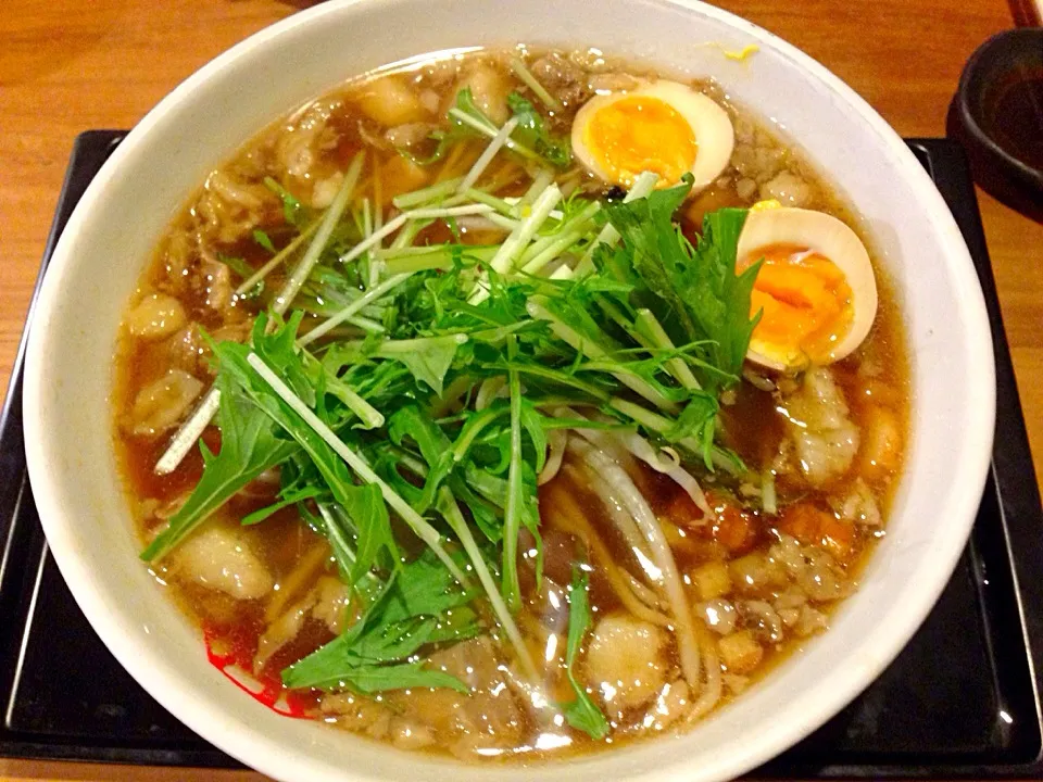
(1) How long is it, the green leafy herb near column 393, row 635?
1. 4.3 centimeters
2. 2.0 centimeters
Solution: 1
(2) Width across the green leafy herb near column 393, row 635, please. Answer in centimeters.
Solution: 2.0 centimeters
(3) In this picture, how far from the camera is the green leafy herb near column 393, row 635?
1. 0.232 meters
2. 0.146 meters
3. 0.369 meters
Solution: 1
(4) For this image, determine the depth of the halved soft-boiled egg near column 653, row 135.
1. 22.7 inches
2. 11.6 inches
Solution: 2
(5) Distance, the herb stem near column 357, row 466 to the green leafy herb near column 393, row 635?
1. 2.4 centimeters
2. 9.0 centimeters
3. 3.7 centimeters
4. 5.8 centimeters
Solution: 3
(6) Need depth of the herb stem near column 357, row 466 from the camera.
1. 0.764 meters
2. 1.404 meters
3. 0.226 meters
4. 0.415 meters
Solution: 3
